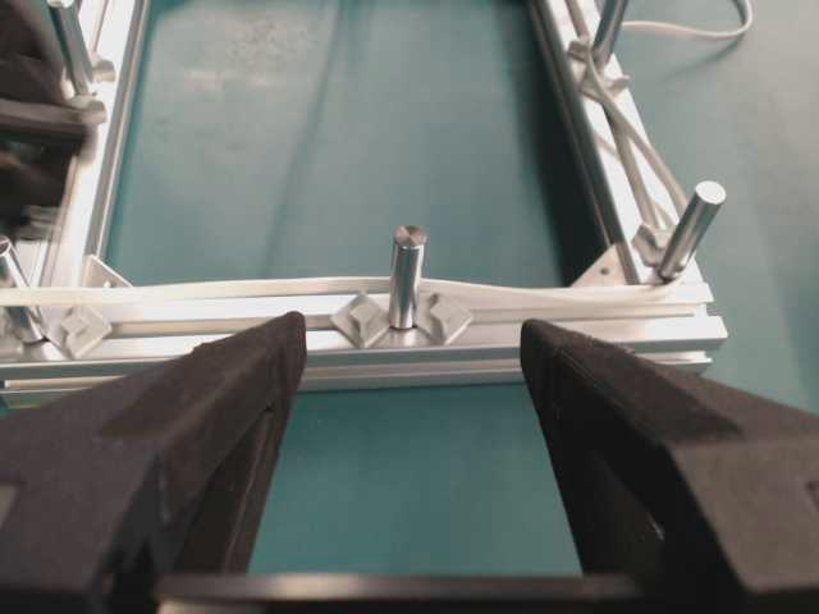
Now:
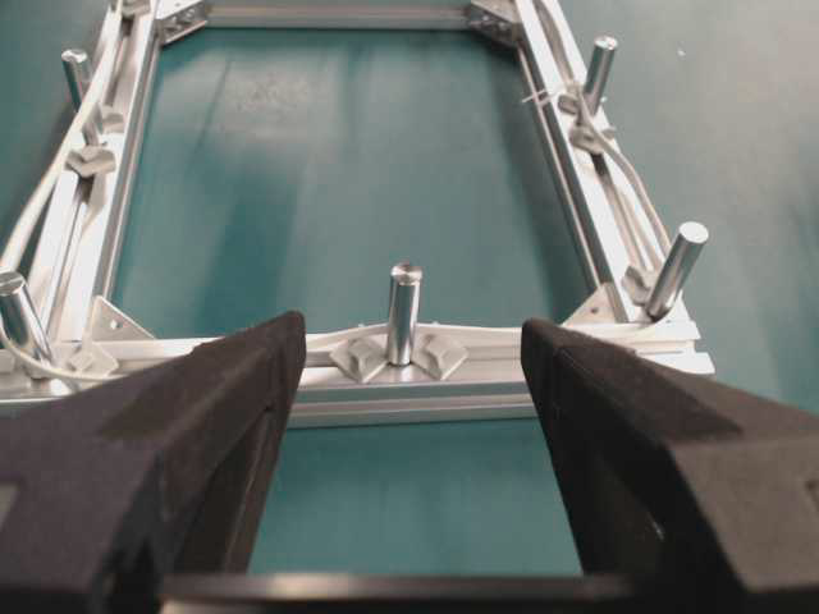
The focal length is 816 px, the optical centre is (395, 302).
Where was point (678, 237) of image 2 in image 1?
[694, 197]
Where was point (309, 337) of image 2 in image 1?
[308, 298]
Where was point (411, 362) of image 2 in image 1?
[414, 326]
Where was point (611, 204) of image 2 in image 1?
[622, 158]
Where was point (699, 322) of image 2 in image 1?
[712, 284]
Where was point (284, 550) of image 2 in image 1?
[284, 518]
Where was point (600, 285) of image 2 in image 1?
[611, 245]
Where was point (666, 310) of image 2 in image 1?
[678, 271]
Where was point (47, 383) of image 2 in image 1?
[39, 347]
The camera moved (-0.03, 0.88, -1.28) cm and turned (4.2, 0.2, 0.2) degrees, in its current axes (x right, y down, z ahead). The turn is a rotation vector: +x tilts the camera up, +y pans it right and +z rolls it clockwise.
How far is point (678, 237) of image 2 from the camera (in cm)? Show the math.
In image 1: (694, 197)
Lens distortion: small
Corrected for the turn = (694, 197) rotated by (-4.2, -0.2, -0.2) degrees = (689, 256)
Disparity in y = 256 - 237 = 19 px
Pixels from centre = 256 - 302 = -46 px
Depth = (focal length * move down - pixels from centre * move ahead) / disparity = (816 * 0.88 - (-46) * (-1.28)) / 19 = (718.08 - 58.88) / 19 = 659.2 / 19 = 34.7 cm
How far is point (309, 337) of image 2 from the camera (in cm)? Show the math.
In image 1: (308, 298)
Lens distortion: small
Corrected for the turn = (308, 298) rotated by (-4.2, -0.2, -0.2) degrees = (305, 358)
Disparity in y = 358 - 337 = 21 px
Pixels from centre = 358 - 302 = 56 px
Depth = (focal length * move down - pixels from centre * move ahead) / disparity = (816 * 0.88 - 56 * (-1.28)) / 21 = (718.08 - (-71.68)) / 21 = 789.76 / 21 = 37.6 cm
